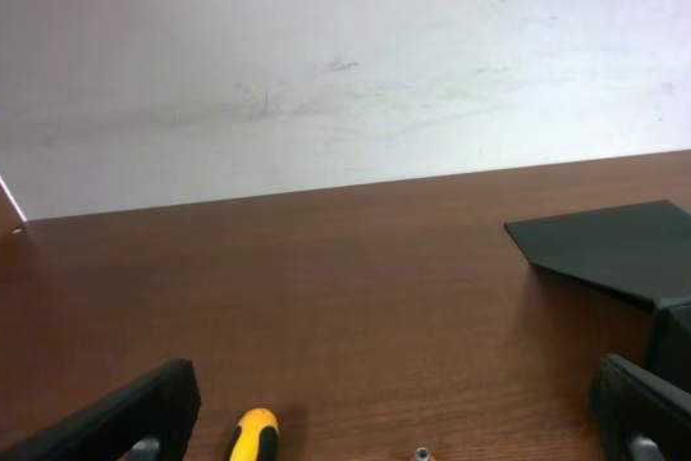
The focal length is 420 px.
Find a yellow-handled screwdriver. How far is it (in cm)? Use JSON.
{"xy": [255, 442], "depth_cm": 23.7}
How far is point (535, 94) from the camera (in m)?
0.590
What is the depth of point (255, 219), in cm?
56.4
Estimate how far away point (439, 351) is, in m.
0.328
